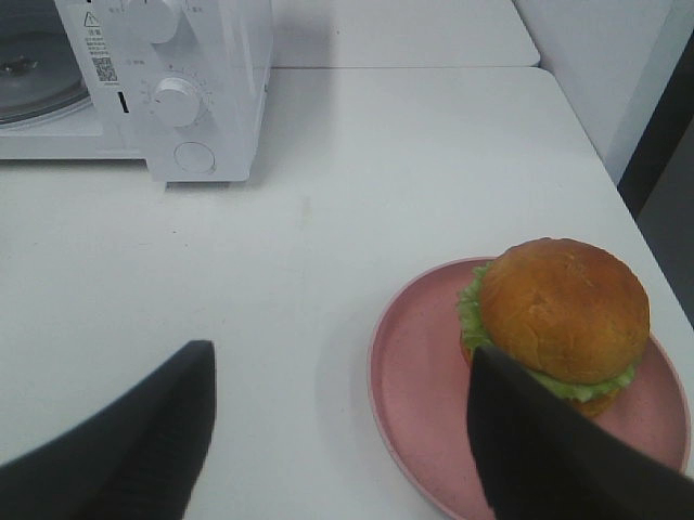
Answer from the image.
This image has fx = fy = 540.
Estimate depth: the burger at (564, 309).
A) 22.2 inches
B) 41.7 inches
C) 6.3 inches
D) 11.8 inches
D
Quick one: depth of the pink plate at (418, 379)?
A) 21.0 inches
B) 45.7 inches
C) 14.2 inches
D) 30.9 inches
C
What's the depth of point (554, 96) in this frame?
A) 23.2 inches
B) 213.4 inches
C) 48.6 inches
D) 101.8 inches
A
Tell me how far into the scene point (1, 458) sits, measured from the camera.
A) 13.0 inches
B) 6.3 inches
A
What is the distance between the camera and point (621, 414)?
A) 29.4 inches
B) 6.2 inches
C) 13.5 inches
C
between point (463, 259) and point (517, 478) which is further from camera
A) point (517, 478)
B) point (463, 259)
B
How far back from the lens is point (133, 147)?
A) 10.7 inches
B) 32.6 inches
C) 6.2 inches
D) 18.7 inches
D
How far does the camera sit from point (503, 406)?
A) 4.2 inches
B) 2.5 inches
A
